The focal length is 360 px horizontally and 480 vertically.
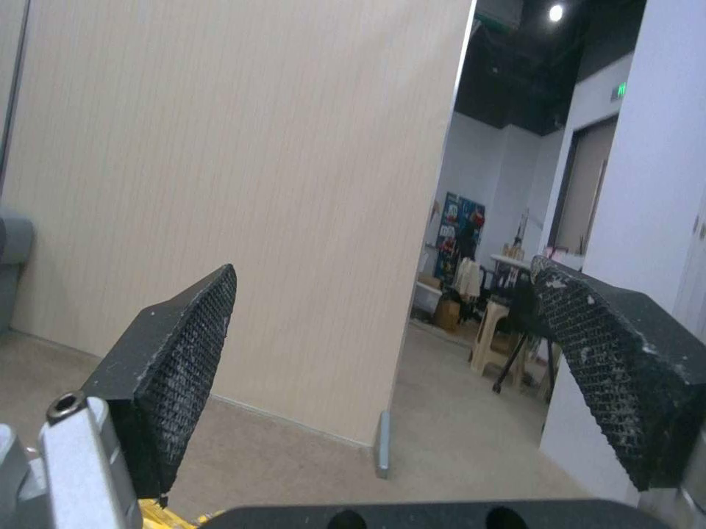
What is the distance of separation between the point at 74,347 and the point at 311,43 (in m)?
1.045

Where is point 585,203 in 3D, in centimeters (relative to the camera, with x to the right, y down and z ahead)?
(260.5, -52.7, 397.3)

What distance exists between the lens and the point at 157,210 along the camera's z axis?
3.510ft

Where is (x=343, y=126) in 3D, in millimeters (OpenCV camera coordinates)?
(-27, -299, 1027)

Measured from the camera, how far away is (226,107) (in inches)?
39.47

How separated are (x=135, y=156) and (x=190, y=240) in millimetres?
234

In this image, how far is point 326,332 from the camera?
1.139m

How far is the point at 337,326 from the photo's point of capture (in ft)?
3.719

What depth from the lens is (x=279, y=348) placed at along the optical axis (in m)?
1.153

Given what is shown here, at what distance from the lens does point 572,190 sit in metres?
4.275

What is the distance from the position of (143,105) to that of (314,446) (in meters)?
0.919

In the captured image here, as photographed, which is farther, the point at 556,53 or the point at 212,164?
the point at 556,53

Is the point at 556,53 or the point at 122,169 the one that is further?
the point at 556,53

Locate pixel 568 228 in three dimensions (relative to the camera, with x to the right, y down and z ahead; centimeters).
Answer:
(252.7, -33.2, 417.7)

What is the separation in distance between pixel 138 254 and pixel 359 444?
844 mm

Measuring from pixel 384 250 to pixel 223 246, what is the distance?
49.0 cm

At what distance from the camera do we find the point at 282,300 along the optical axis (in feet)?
3.678

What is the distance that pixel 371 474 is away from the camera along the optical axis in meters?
1.120

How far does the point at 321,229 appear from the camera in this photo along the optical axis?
107.4 centimetres

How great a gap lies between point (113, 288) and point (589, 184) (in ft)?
14.792
